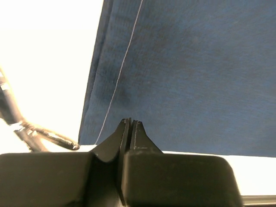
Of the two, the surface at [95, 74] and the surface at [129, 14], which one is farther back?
The surface at [95, 74].
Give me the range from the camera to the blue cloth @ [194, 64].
Approx. 152 mm.
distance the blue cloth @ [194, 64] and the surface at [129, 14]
Approx. 72 mm.
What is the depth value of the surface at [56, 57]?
Approx. 127 mm.
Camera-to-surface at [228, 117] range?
Approx. 208 mm.
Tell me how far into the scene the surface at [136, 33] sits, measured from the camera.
Approx. 125 mm.
